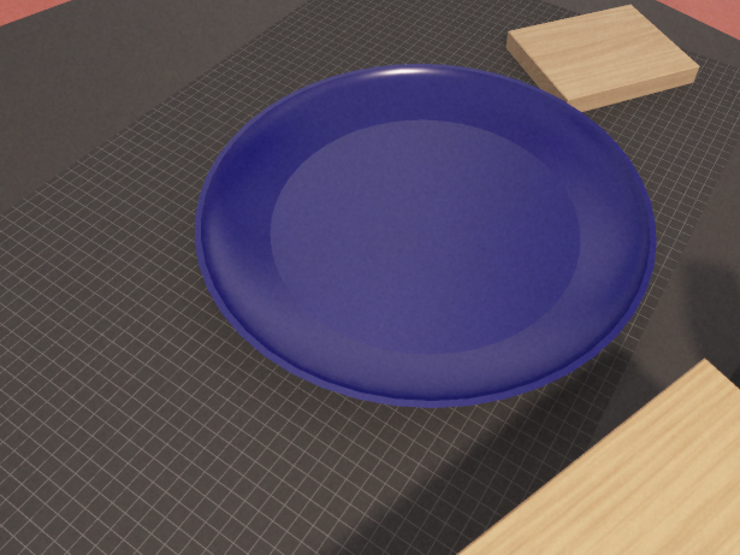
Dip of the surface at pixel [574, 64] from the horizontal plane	0°
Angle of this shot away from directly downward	37°
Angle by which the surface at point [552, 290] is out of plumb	90°
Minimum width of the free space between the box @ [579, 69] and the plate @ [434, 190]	1.7 centimetres
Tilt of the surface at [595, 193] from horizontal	22°
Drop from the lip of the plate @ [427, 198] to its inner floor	1.9 centimetres
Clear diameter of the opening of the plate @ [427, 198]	26.6 centimetres
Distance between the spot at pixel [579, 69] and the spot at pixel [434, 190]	16.5 centimetres
